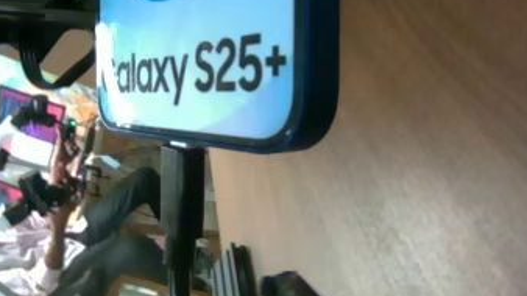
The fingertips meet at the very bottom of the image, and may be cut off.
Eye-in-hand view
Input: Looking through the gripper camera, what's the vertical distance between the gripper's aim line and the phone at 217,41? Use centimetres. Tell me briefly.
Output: Jog 4.7 cm up.
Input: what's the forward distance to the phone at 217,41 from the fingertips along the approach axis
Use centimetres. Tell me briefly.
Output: I'd say 0.6 cm.
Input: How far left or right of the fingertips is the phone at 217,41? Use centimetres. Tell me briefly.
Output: Estimate: 0.4 cm to the right.
